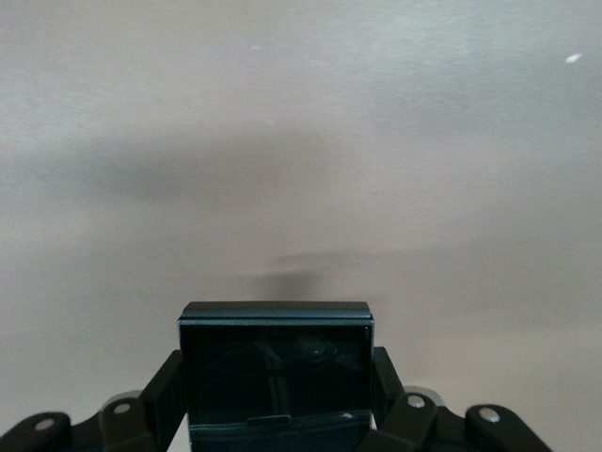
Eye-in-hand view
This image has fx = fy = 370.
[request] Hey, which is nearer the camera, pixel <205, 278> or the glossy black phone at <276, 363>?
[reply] I'd say the glossy black phone at <276, 363>.
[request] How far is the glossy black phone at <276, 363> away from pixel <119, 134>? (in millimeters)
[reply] I get 124 millimetres.
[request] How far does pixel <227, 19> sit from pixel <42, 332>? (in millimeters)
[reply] Approximately 188 millimetres.
